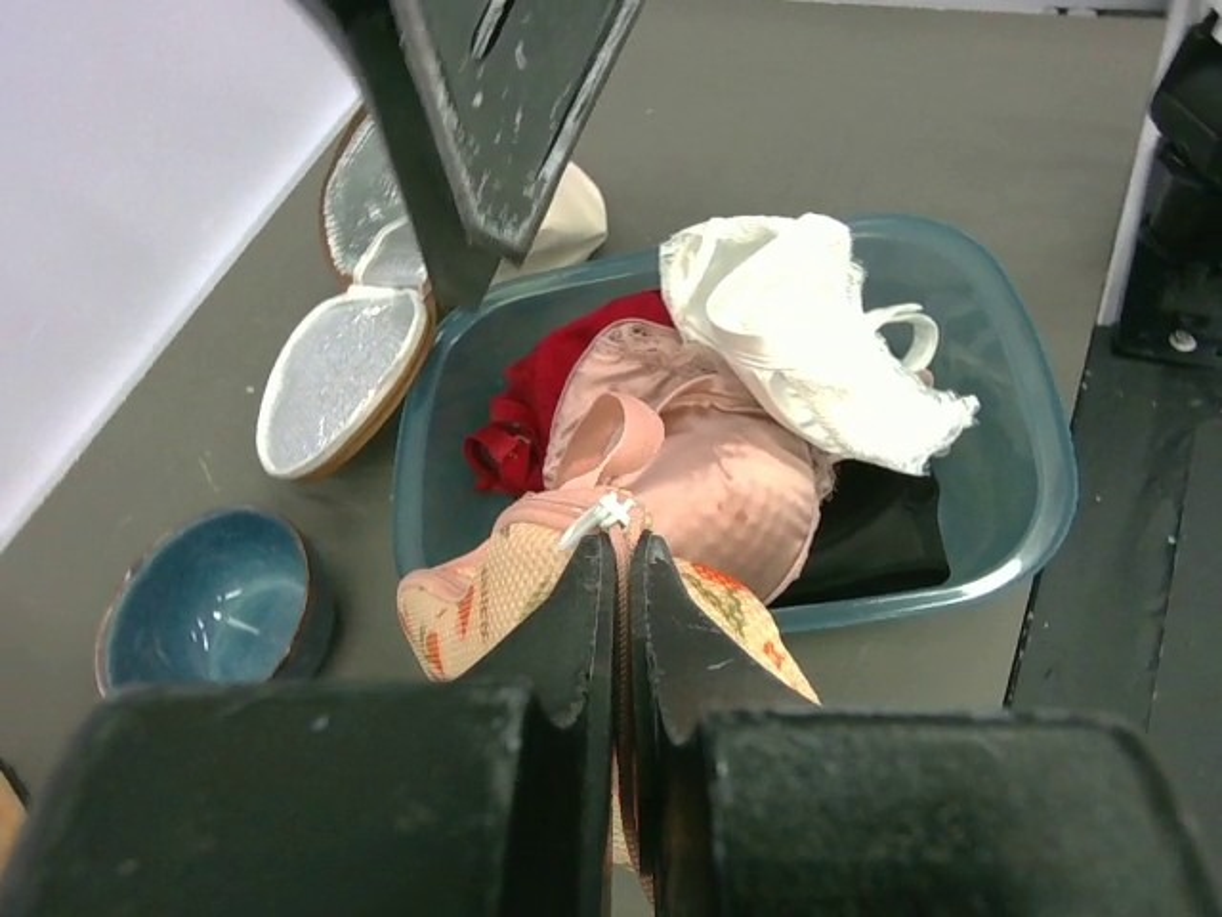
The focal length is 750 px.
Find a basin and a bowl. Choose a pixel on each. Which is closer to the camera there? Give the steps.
Basin: at (1014, 476), depth ≈ 37.4 cm
Bowl: at (210, 602), depth ≈ 49.3 cm
Comparison: 37.4 < 49.3
Answer: basin
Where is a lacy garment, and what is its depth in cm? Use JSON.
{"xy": [707, 469], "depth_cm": 35.5}
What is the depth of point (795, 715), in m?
0.034
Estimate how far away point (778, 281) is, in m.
0.403
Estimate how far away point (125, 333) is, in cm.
66.0
